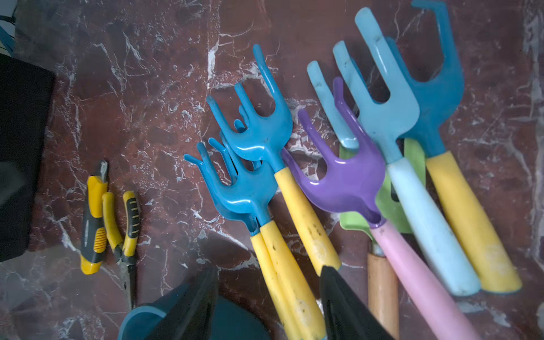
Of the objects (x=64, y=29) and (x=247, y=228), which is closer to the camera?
(x=247, y=228)

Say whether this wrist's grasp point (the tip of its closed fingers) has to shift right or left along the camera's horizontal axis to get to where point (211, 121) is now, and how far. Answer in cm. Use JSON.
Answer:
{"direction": "left", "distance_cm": 6.9}

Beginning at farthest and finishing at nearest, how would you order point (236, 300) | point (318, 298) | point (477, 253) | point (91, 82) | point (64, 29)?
point (64, 29), point (91, 82), point (236, 300), point (318, 298), point (477, 253)

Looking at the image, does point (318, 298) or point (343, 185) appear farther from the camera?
point (318, 298)

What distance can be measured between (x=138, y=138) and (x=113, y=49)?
0.453 ft

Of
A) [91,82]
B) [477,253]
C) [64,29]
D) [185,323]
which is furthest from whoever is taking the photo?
[64,29]

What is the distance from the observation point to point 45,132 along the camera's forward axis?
346 millimetres

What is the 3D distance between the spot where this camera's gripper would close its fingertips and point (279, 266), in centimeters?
10.1

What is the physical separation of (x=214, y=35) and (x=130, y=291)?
0.34 metres

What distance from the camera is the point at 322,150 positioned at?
0.584 ft

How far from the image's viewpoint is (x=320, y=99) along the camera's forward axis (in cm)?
18.6

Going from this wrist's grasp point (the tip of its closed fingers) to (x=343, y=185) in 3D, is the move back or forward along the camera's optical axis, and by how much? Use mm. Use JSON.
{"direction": "forward", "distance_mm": 72}

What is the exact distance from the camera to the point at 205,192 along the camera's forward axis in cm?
24.1

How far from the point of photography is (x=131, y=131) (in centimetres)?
27.9

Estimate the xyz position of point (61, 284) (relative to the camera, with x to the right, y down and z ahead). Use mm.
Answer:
(-363, 194, 337)

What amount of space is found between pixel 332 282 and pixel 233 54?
9.21 inches

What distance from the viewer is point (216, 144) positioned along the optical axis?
0.23 meters

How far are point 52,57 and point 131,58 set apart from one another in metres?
0.19

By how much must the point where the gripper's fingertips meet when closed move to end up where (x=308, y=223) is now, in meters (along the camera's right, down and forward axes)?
(0.038, -0.001, 0.083)

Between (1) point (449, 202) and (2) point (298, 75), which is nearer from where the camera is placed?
(1) point (449, 202)

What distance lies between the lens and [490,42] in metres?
0.15

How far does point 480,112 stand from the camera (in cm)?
15.8

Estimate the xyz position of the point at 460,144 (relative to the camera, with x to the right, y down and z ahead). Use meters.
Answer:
(0.165, -0.018, 0.162)

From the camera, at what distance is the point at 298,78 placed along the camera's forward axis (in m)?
0.20

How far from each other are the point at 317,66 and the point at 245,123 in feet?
0.30

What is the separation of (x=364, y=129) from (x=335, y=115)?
0.03m

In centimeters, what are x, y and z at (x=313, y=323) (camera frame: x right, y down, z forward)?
(4.2, 13.0, 17.0)
